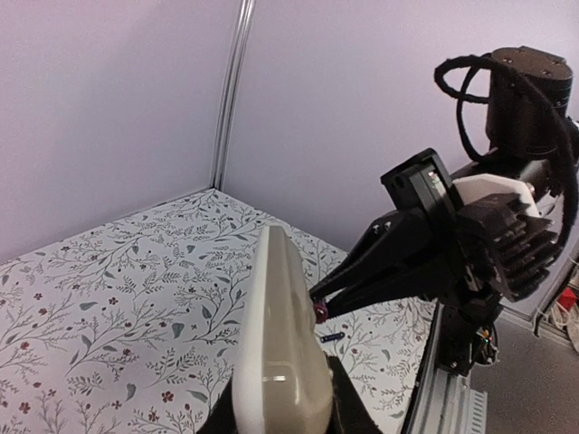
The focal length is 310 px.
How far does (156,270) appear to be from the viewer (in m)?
0.542

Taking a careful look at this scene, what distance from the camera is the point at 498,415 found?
354 mm

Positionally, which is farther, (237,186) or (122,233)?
(237,186)

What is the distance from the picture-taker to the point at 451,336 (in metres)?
0.504

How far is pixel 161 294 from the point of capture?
0.492 metres

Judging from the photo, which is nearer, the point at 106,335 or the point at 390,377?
the point at 106,335

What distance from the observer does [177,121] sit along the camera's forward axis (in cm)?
74.5

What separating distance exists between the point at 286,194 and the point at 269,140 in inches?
6.35

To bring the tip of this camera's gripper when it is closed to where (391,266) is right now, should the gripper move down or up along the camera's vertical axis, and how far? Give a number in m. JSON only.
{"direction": "up", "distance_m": 0.022}

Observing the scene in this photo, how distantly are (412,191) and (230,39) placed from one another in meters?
0.815

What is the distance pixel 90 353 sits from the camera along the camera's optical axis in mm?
346

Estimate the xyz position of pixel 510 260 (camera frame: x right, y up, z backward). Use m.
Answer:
(0.075, -0.016, -0.084)

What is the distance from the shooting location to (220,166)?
95.2 centimetres

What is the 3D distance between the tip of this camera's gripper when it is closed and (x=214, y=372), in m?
0.350

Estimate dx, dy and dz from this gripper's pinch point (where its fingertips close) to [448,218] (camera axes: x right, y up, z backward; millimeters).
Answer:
(90, 49, -64)

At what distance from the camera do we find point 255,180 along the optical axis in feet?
3.002

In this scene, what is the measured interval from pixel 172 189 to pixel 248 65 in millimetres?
416

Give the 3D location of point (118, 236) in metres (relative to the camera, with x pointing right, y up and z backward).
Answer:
(-0.369, -0.051, -0.605)

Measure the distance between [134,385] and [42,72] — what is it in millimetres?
538

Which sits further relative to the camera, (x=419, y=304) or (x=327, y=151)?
(x=327, y=151)

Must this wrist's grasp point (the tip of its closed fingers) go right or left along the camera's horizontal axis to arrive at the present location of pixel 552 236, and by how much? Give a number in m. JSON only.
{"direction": "right", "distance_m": 0.090}

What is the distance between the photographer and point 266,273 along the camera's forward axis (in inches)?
4.05

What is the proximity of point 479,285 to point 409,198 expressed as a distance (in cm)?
7.0

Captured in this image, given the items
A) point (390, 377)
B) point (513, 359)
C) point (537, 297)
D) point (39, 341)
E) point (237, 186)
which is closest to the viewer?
point (39, 341)

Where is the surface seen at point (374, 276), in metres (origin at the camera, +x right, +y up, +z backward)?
(0.050, -0.036, -0.169)

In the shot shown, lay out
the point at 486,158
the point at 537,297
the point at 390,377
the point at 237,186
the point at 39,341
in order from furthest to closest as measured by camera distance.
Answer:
the point at 237,186
the point at 537,297
the point at 390,377
the point at 39,341
the point at 486,158

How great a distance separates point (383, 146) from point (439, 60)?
24.9 cm
